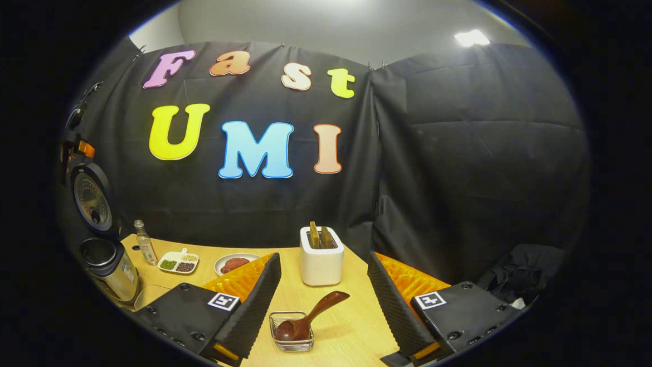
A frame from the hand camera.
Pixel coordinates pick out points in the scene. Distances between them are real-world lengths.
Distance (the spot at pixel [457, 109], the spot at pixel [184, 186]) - 143 cm.
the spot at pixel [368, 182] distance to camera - 110 cm.
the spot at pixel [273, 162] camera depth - 90 cm.
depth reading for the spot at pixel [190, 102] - 65 cm.
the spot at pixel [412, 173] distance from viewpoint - 92 cm.
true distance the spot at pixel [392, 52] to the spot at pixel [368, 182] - 172 cm.
